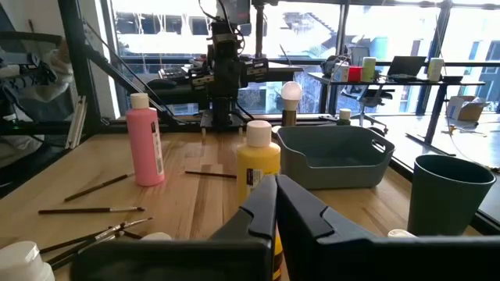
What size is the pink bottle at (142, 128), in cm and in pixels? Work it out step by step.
Actual span: about 16.4 cm
Opposite edges: (138, 93), (150, 185)
Span in the image = sqrt((150 - 138)^2 + (185 - 93)^2) = 93 px
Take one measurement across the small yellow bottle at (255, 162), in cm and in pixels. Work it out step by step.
Actual span: about 4.6 cm
Opposite edges: (237, 162), (279, 162)
Span in the image = 279 - 237 = 42 px
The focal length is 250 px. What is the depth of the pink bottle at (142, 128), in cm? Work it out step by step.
Depth = focal length * actual span / span in the image = 250 * 16.4 / 93 = 44.1 cm
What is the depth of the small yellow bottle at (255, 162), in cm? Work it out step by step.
Depth = focal length * actual span / span in the image = 250 * 4.6 / 42 = 27.4 cm
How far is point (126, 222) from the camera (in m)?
0.36
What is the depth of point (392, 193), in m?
0.45
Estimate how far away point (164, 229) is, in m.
0.35
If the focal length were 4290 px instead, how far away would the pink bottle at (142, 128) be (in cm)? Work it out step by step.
Depth = focal length * actual span / span in the image = 4290 * 16.4 / 93 = 756.5 cm
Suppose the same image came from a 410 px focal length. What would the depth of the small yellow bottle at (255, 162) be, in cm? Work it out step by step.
Depth = focal length * actual span / span in the image = 410 * 4.6 / 42 = 44.9 cm
